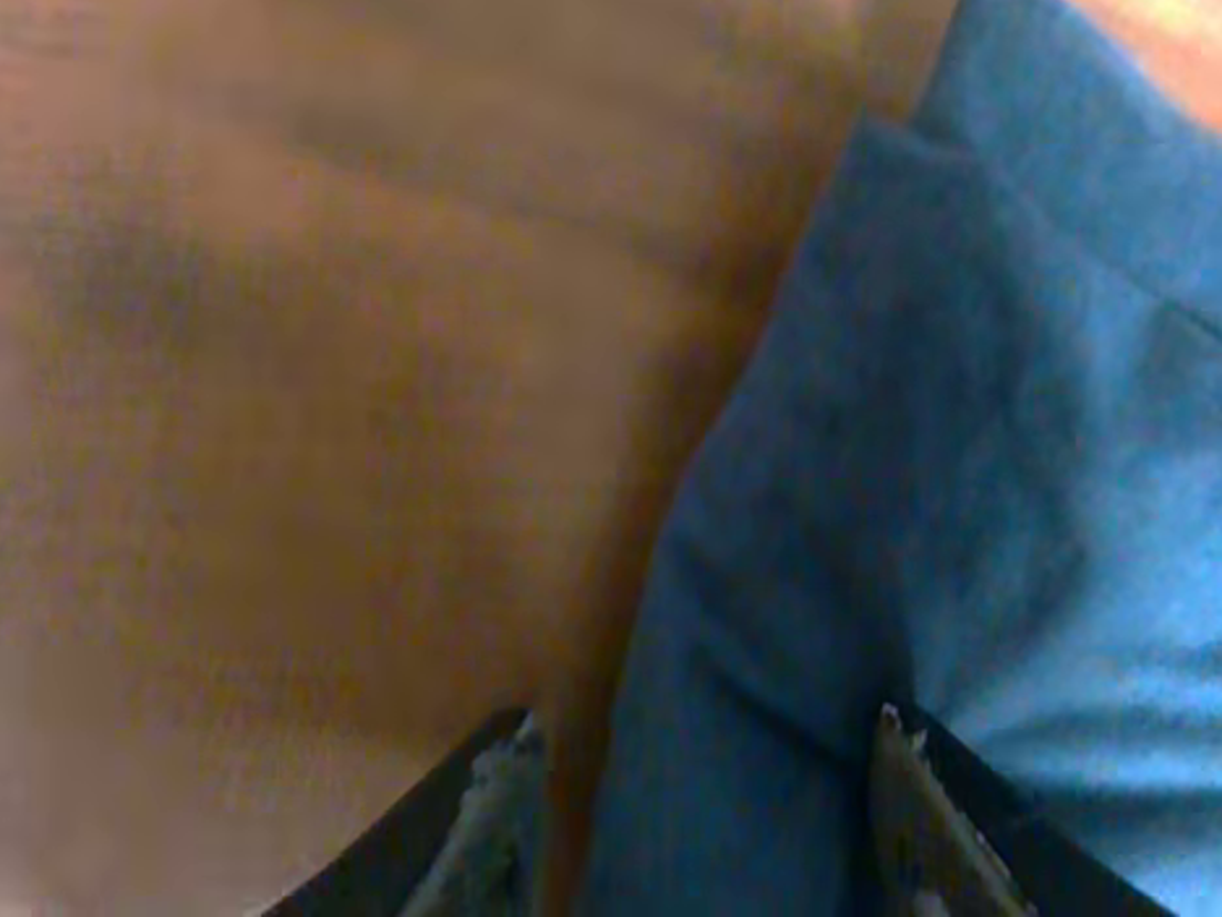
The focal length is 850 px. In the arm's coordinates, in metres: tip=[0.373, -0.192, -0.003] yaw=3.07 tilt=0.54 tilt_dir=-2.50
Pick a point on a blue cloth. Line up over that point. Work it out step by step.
Blue cloth: at (1108, 497)
Spot straight below the gripper: (679, 730)
Gap right in the image ~ 0.069 m
Gap up in the image ~ 0.023 m
Image right, in the arm's axes = (cos(yaw), sin(yaw)) = (cos(3.07), sin(3.07)) = (-0.997, 0.072)
Image up, in the arm's axes = (-sin(yaw), cos(yaw)) = (-0.072, -0.997)
Move = gap right * image right + gap up * image up = 0.069 * (-0.997, 0.072) + 0.023 * (-0.072, -0.997) = (-0.070, -0.018) m
Target = tip + move = (0.373, -0.192) + (-0.070, -0.018) = (0.303, -0.210) m
Distance to move = sqrt((-0.070)**2 + (-0.018)**2) = 0.072 m
Already lined up (within 0.02 m)? 0.072 >= 0.02, so no
